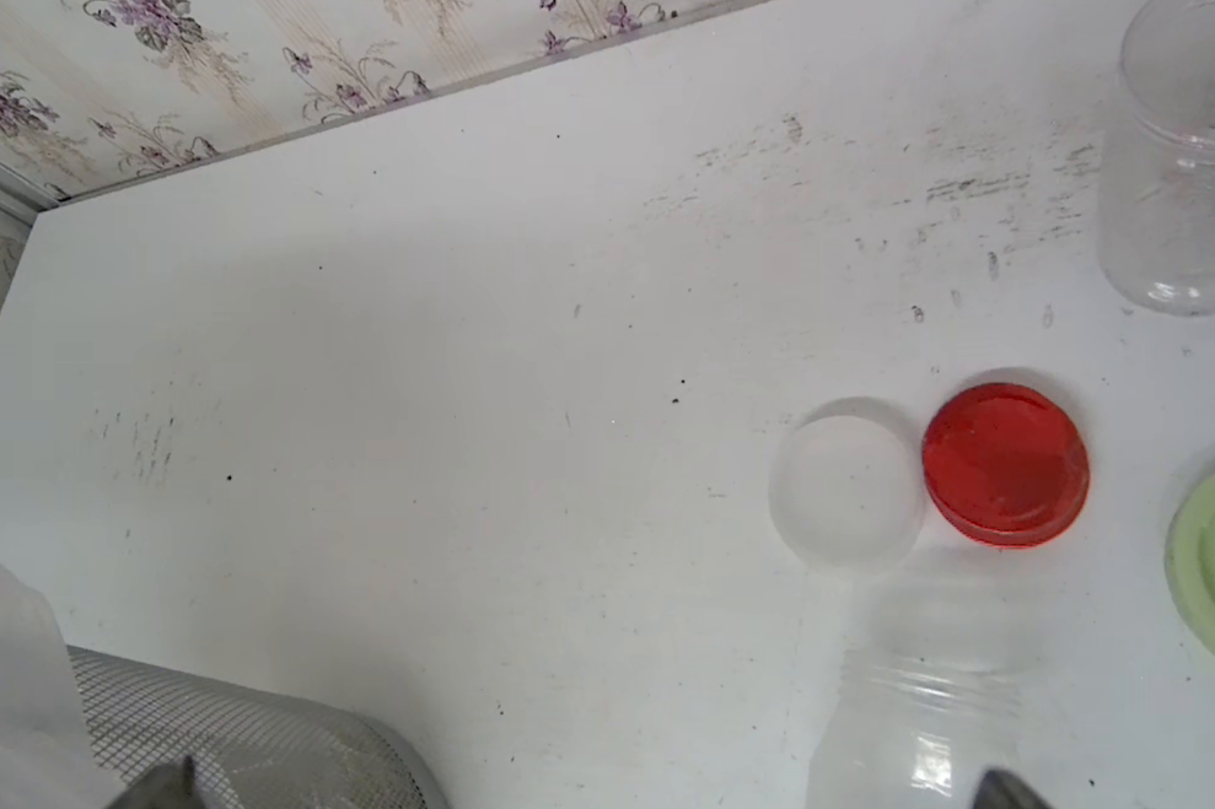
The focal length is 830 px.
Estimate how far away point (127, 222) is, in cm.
74.6
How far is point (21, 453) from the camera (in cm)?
68.0
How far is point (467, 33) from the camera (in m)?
0.627
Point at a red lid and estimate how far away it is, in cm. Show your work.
Location: (1003, 440)
Opposite edges: (1006, 383), (1006, 545)
Apparent size = 545 − 383 = 162 px
True size ≈ 6.4 cm
Depth = focal length × true size ÷ apparent size = 830 × 6.4 ÷ 162 = 32.8 cm
